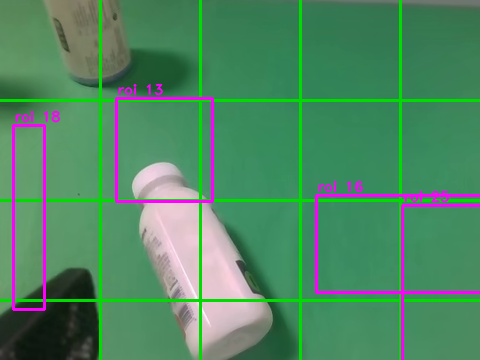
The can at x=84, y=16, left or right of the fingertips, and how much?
167mm to the left, more or less.
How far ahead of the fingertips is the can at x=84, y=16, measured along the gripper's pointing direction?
363mm forward.
